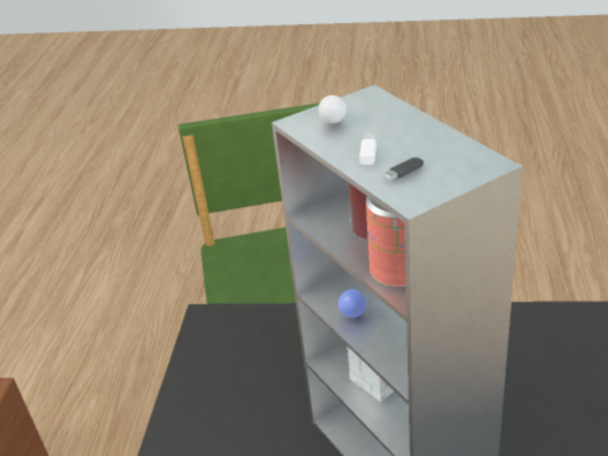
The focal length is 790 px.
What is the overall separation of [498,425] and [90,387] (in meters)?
1.736

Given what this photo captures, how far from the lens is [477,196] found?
859 mm

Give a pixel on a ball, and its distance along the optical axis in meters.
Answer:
[332,109], 0.977 meters

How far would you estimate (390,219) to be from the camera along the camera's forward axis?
0.887 meters

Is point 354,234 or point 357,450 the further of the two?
point 357,450

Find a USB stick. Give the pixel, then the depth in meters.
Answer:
[403,168], 0.882 meters

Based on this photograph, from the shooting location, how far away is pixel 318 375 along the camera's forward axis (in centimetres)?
123.4

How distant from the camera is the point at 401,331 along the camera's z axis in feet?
3.578

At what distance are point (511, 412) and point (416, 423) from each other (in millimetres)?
385

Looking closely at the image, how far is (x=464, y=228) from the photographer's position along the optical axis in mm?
873

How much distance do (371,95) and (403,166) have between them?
0.671ft

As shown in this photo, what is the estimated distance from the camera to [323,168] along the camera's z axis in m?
1.089

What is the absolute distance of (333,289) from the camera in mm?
1178

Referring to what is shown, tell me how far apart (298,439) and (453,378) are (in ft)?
1.349

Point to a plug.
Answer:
(367, 150)

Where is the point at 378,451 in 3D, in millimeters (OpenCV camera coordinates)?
(121, 366, 1275)

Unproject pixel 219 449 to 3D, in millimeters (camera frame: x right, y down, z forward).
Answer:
(-141, 371, 1325)

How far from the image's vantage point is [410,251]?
0.840 m
